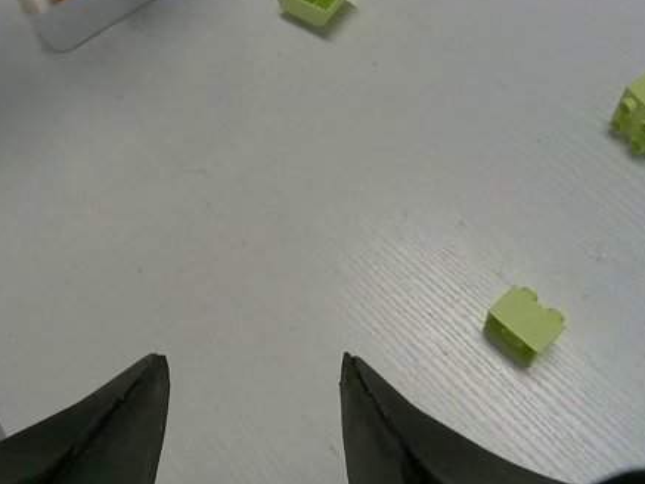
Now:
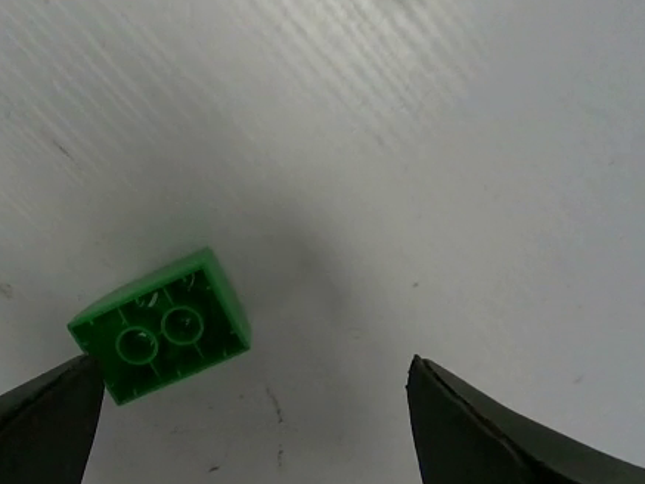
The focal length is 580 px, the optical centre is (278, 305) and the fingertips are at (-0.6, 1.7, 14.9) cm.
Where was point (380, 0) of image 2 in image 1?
[520, 377]
